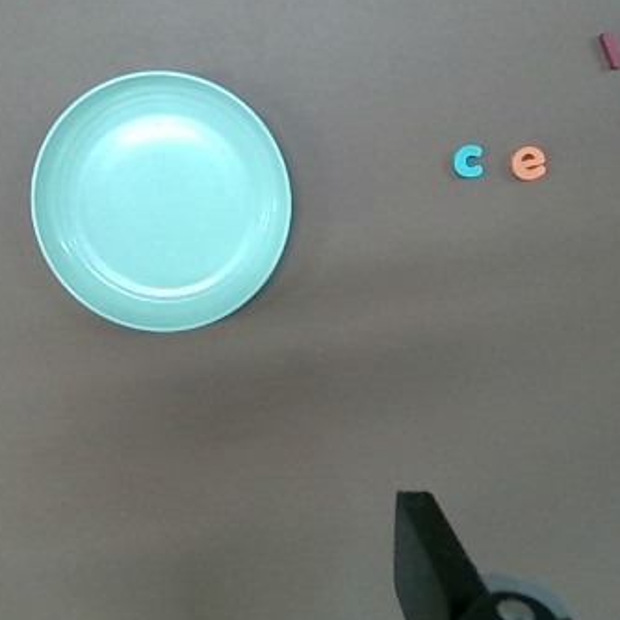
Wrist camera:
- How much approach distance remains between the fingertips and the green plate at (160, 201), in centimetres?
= 40.2
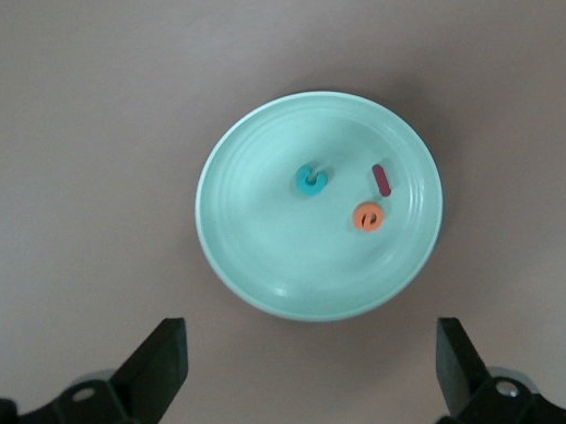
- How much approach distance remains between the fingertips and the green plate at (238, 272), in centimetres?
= 18.8
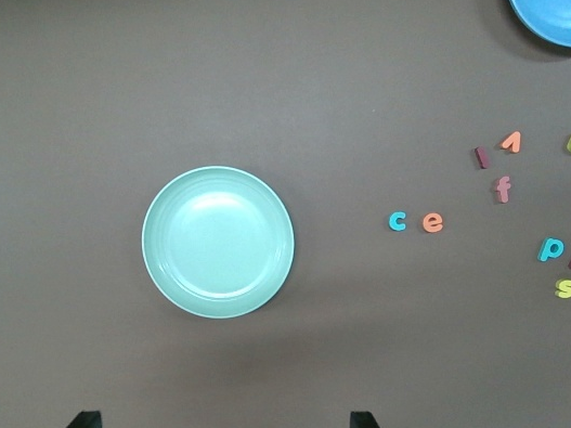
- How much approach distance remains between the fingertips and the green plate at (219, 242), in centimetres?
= 40.1
